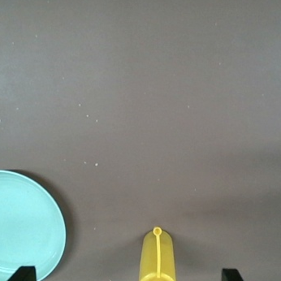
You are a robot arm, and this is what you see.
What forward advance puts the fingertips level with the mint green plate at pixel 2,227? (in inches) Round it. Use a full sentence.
Ignoring sideways offset, the mint green plate at pixel 2,227 is ahead of the fingertips along the gripper's axis by 14 in.
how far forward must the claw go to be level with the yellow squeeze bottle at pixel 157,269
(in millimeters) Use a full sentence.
The axial distance from the jaws to the yellow squeeze bottle at pixel 157,269 is 223 mm.
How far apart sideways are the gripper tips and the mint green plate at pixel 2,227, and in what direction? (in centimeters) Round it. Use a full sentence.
The sideways correction needed to align the end effector with the mint green plate at pixel 2,227 is 23 cm to the left.
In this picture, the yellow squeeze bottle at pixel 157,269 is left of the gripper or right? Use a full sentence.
To bring the tool in line with the yellow squeeze bottle at pixel 157,269, nudge it right.
